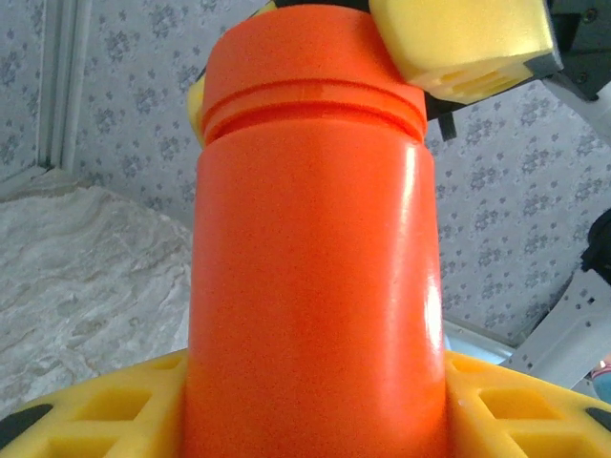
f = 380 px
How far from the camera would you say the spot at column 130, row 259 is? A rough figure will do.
About 56 centimeters.
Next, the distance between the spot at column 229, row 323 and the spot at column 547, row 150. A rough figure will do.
About 72 centimeters.
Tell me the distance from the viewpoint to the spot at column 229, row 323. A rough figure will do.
About 6 centimeters.
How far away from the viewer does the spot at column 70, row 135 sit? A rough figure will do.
About 66 centimeters.
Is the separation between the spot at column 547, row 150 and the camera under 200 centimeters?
Yes.
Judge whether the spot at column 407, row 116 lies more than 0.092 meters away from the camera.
No.
